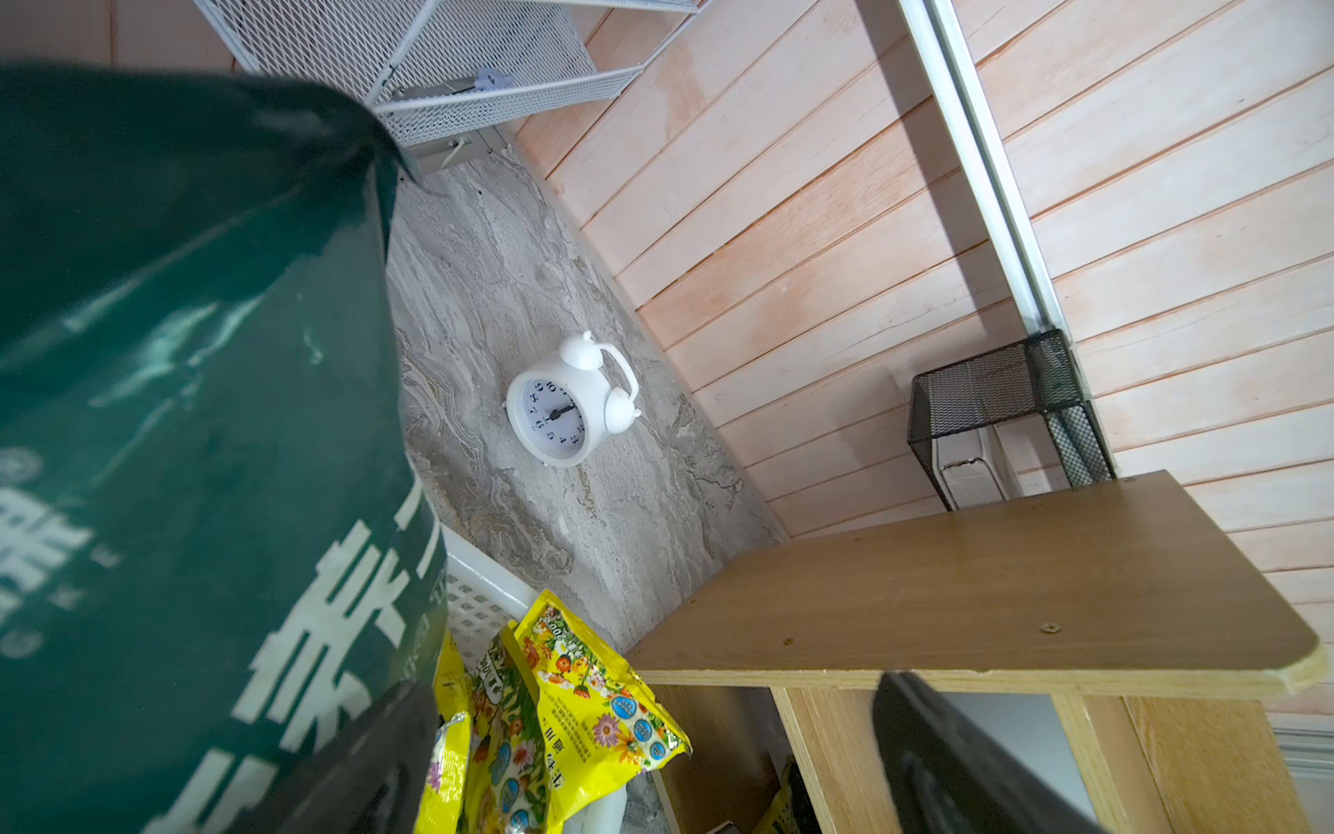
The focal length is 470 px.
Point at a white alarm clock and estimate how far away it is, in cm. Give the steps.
Pixel: (563, 404)
Edge pixels: (543, 358), (602, 440)
Size in the image = sqrt((602 - 543)**2 + (440 - 358)**2) = 101 px
Physical size ~ 7.7 cm
Depth = focal length * physical size / size in the image = 470 * 7.7 / 101 = 35.8 cm
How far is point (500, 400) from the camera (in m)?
0.413
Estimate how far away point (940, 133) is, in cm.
42.1
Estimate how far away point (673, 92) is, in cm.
47.5
